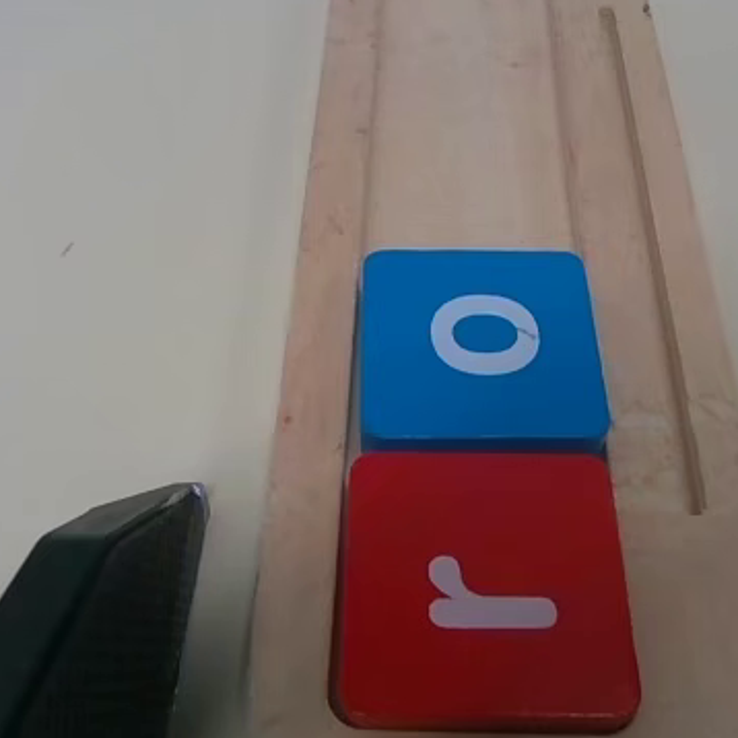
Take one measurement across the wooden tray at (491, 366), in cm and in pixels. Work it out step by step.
True size ≈ 6.2 cm
Opposite edges: (285, 366), (730, 366)
Apparent size = 730 − 285 = 445 px
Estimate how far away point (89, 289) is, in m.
0.124
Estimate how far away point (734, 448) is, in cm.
10.6
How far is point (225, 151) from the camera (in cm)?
13.9
